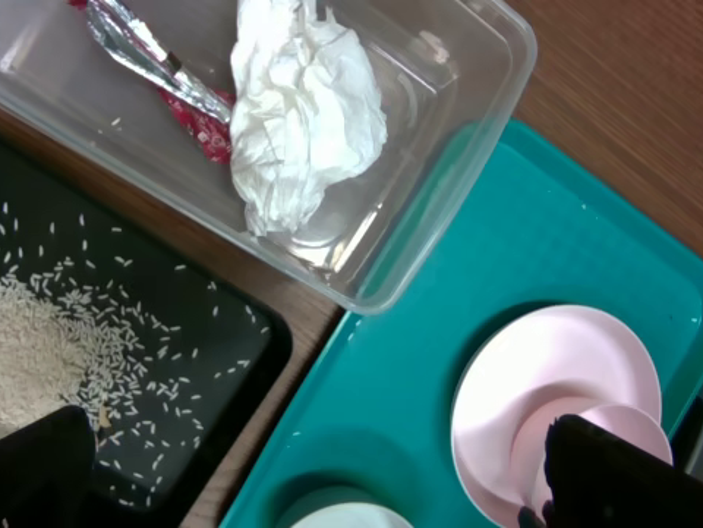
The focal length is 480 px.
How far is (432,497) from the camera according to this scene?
0.383 metres

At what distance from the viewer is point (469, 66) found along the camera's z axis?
321 mm

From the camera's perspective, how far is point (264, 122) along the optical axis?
0.938 ft

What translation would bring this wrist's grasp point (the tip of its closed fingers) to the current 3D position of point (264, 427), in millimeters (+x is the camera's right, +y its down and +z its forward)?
(-58, 86, 251)

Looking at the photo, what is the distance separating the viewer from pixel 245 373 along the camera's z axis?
0.339 m

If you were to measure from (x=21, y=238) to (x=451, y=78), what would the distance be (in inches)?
12.55

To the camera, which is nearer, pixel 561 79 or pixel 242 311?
pixel 242 311

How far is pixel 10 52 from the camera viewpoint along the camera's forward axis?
0.943ft

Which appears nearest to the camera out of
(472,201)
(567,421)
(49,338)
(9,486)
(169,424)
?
(9,486)

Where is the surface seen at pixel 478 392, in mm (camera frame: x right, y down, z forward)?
(98, 100, 378)

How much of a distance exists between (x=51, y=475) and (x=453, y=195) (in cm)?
22.5

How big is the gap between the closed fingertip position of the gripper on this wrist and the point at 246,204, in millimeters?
224

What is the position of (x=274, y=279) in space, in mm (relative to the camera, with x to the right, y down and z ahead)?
(-56, 11, 343)

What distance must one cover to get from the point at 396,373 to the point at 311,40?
0.794 feet

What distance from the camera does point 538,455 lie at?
0.364 metres

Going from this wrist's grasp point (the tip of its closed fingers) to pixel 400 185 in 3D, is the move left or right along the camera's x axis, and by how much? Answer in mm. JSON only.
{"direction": "right", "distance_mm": 42}

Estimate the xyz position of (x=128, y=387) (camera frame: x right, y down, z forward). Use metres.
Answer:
(-0.155, 0.086, 0.319)

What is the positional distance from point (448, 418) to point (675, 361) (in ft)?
0.715

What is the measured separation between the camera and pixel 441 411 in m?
0.380

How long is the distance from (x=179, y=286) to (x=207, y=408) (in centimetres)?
8.9

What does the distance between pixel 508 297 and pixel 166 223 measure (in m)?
0.268

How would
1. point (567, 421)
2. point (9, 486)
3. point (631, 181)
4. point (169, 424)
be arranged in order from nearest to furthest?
1. point (9, 486)
2. point (567, 421)
3. point (169, 424)
4. point (631, 181)

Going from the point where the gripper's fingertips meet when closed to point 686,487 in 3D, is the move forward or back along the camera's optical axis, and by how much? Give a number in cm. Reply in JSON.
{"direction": "back", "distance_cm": 2.8}

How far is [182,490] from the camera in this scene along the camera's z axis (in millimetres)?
332

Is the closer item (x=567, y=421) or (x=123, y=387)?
(x=567, y=421)

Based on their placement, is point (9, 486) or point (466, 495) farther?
point (466, 495)

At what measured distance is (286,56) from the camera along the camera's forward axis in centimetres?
28.6
